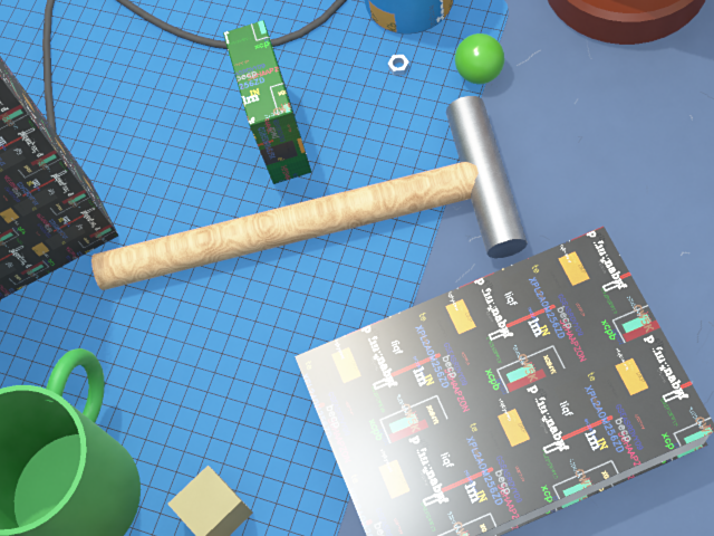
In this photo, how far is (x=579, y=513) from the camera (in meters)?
0.671

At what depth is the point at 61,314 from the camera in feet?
2.501

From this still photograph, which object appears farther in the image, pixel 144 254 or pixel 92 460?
pixel 144 254

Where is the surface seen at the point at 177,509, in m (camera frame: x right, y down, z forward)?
(-0.105, 0.142, 0.664)

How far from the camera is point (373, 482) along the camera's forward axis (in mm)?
657

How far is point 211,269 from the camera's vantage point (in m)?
0.762

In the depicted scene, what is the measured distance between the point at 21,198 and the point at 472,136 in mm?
291

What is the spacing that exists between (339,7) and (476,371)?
1.014ft

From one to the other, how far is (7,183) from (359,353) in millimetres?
234

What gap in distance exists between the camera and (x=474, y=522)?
0.641m

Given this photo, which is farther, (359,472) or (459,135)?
(459,135)

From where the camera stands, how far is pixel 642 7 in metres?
0.763

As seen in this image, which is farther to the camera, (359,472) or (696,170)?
(696,170)

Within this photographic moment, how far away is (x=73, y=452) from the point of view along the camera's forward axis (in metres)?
0.719

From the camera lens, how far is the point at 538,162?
76.5 cm

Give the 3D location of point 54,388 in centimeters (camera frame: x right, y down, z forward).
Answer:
(-17.4, 6.9, 64.7)

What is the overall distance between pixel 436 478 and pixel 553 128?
0.867 ft

